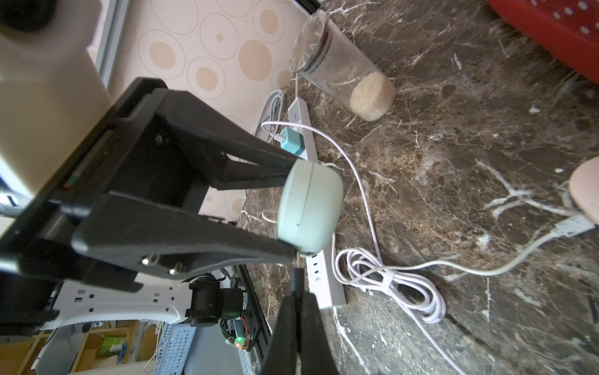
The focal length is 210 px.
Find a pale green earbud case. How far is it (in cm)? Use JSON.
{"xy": [309, 207], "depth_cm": 8.9}
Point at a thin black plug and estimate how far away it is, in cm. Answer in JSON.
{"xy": [296, 276], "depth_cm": 9.4}
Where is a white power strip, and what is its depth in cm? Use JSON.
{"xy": [303, 120], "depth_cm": 47.8}
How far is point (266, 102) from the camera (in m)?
0.71
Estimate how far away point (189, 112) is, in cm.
10.9
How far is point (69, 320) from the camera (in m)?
0.30
